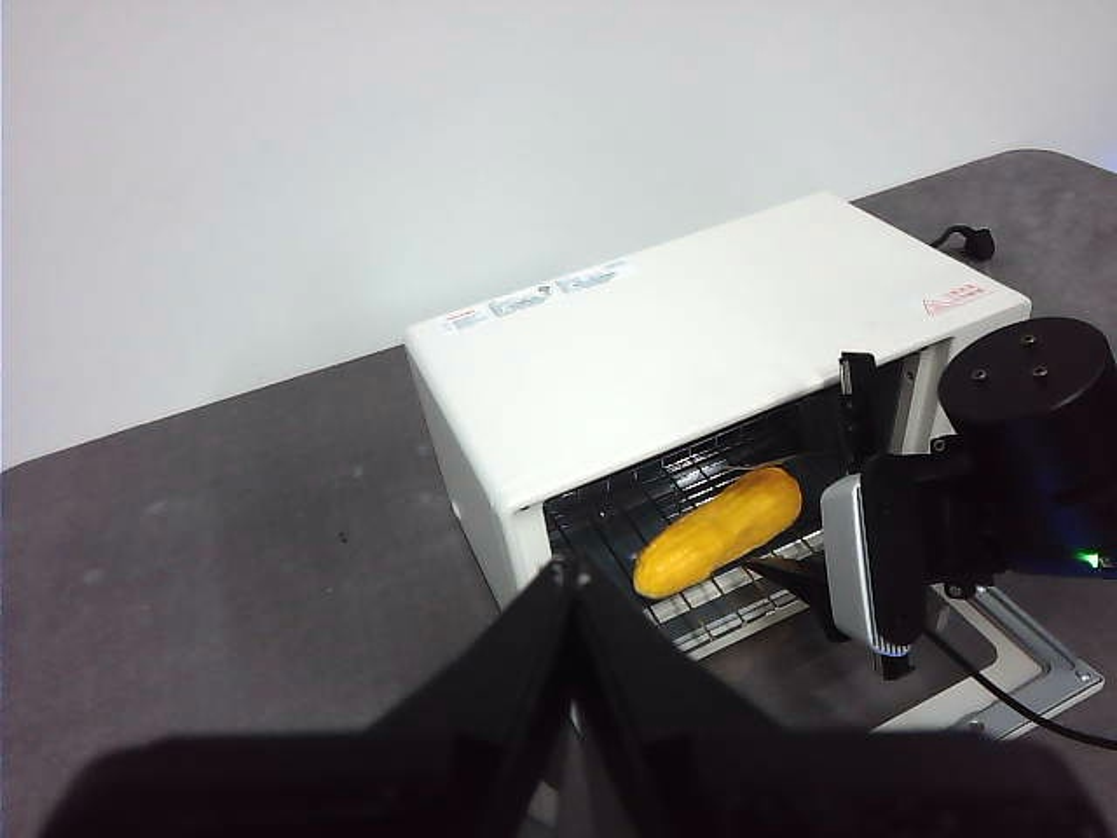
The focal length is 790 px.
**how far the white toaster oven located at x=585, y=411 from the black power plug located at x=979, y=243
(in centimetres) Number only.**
64.2

